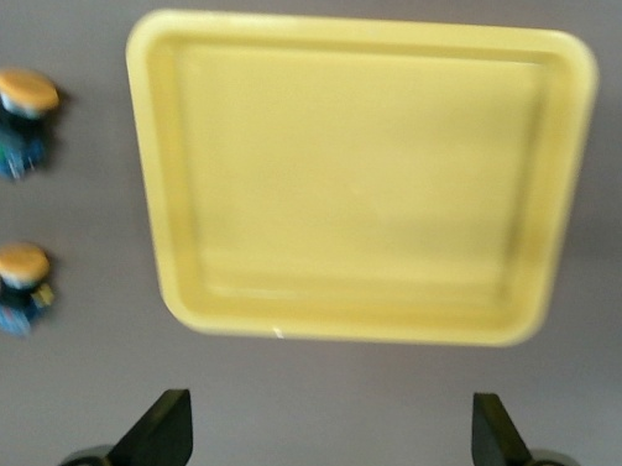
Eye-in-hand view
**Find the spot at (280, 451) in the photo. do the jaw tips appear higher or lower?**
Higher

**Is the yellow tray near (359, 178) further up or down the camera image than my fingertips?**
Up

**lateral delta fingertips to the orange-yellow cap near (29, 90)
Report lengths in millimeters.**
240 millimeters left

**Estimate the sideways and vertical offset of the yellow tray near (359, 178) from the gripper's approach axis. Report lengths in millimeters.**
5 millimeters right / 74 millimeters up

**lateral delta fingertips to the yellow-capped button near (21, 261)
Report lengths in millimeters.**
290 millimeters left

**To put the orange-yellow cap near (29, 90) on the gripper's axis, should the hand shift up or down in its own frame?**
Up

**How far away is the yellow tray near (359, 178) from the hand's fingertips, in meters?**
About 0.256 meters

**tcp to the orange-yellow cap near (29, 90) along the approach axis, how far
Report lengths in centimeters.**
About 20.8 centimeters

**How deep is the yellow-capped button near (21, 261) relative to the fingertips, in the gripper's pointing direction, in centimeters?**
About 25.5 centimeters

